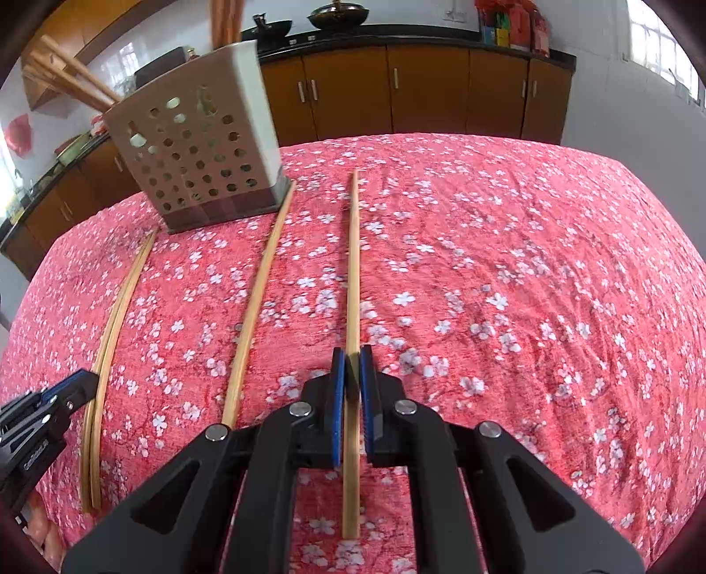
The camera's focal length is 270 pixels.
Query: What is the distance between the surface at column 584, row 313 and the surface at column 381, row 161, measured point to point, in centimetres?
Result: Close to 22.5 centimeters.
Query: How far is the surface at column 417, row 166 located from the surface at column 362, row 77, in centimetres?
Result: Just about 109.5 centimeters.
Query: Can you tell how far the surface at column 381, row 161 is from the camera, in centimetres?
Result: 25.2 centimeters, roughly.
